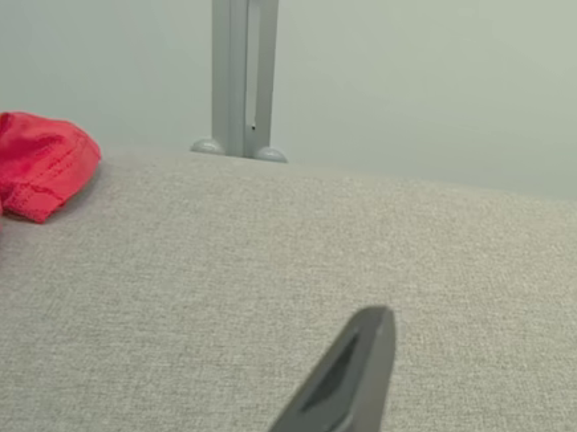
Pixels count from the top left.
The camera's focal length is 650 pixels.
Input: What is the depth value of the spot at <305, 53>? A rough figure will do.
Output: 77 centimeters
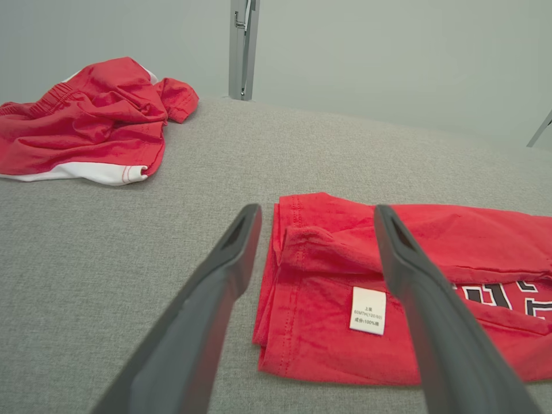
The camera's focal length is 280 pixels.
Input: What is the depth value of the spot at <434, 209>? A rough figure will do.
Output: 26 centimeters
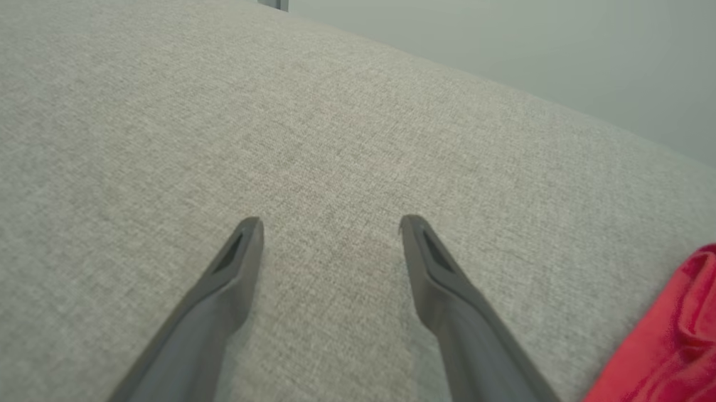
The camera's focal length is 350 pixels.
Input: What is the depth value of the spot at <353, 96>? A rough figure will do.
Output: 18 centimeters
